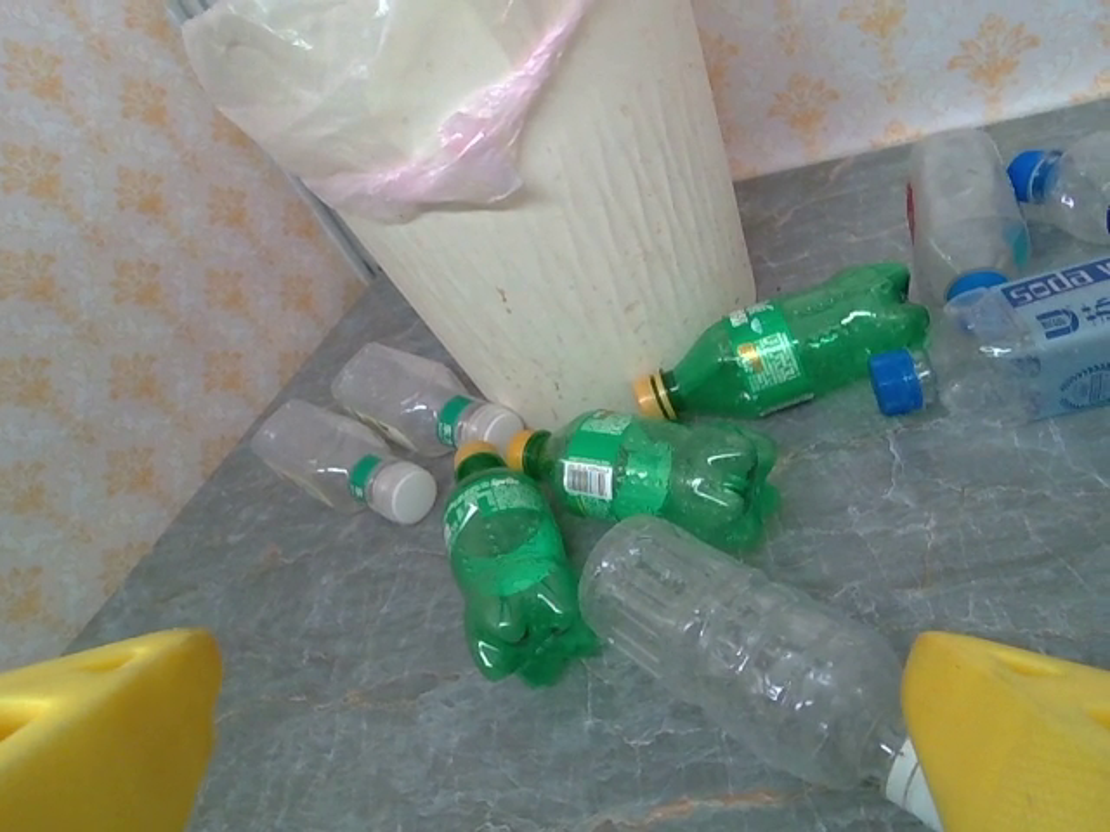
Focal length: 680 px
After exchanging the positions of the white-capped bottle at (803, 683) and the green bottle at (784, 351), would the camera see the green bottle at (784, 351) as the more distant of the two? no
Which half of the photo could be discarded by mistake without losing the green bottle at (784, 351), left or right? left
With a gradient filter shading the upper part of the frame, which of the green bottle at (784, 351) or the white-capped bottle at (803, 683) receives heavier shading? the green bottle
Would the white-capped bottle at (803, 683) need a longer hook than the green bottle at (784, 351) to pull it in to the camera? no
